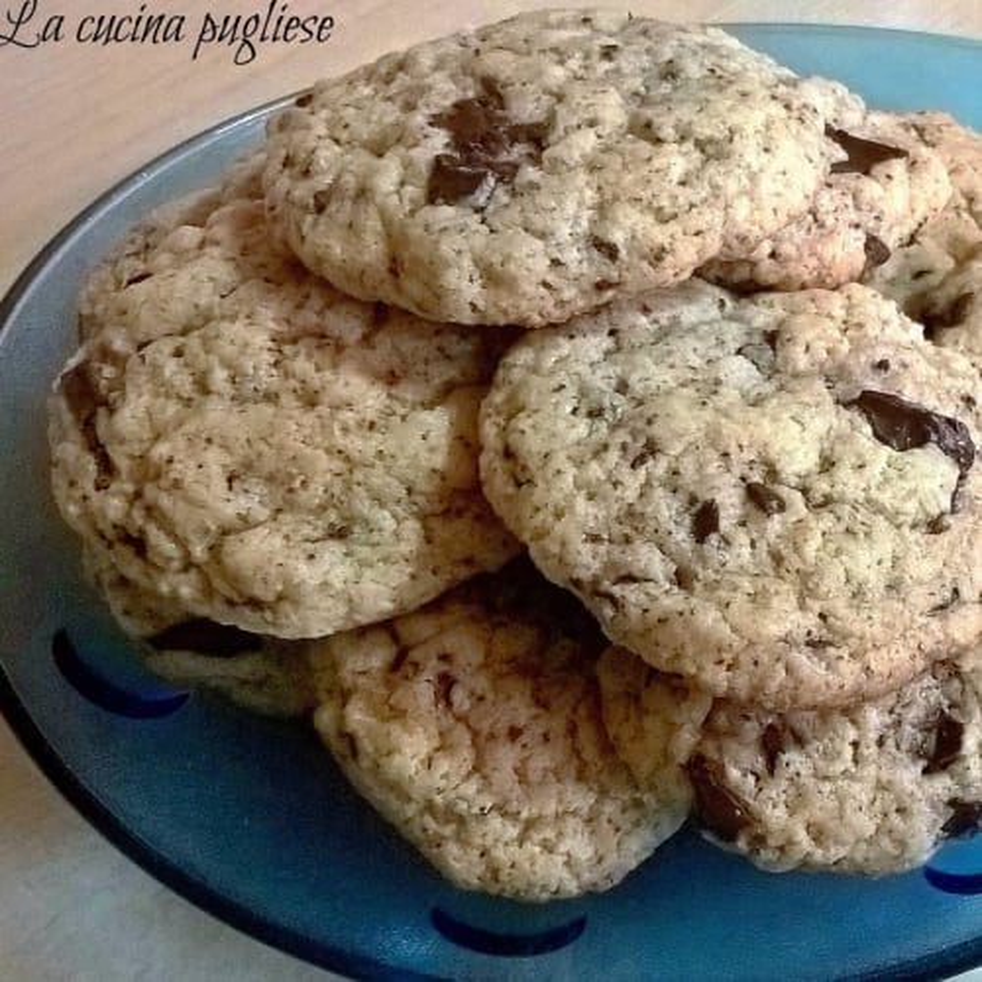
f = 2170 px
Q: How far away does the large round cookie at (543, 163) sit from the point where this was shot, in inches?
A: 12.0 in
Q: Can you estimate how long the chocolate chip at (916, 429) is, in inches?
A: 0.7 in
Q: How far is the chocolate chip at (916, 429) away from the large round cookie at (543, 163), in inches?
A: 2.5 in
